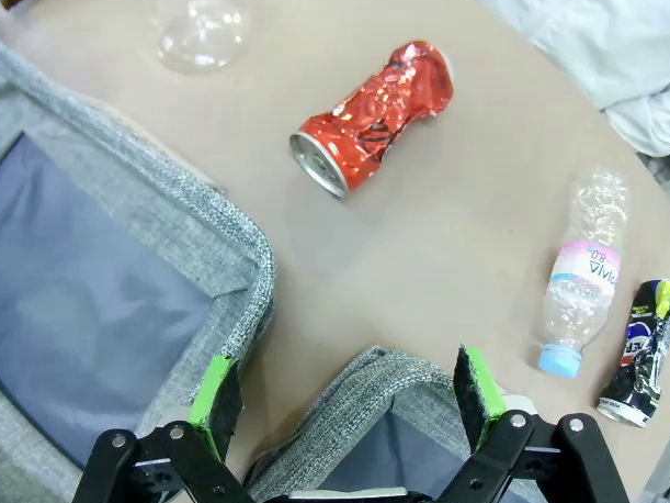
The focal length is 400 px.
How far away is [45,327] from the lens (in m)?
0.222

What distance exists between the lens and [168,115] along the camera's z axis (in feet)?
0.862

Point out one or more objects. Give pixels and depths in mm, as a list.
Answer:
- plastic bottle (582, 281): 243 mm
- table (456, 259): 278 mm

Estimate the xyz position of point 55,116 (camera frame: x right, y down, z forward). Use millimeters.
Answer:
(-206, -100, 230)

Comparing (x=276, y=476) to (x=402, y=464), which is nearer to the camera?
(x=276, y=476)

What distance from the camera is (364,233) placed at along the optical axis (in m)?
0.270

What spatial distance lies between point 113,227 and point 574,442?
270 millimetres

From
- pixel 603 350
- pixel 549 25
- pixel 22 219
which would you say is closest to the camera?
pixel 22 219

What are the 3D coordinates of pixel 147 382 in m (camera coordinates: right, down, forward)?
(-0.121, 0.084, 0.228)

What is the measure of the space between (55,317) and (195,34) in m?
0.240

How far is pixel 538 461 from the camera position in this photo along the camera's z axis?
0.275ft

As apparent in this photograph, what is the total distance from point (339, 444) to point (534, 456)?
10.4cm

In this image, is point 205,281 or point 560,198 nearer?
point 205,281

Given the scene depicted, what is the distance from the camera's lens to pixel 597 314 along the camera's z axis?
0.789 feet

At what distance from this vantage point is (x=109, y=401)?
0.222 meters

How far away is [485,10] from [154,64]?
1.011 ft

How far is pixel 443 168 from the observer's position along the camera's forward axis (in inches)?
11.32

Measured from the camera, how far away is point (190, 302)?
0.782ft
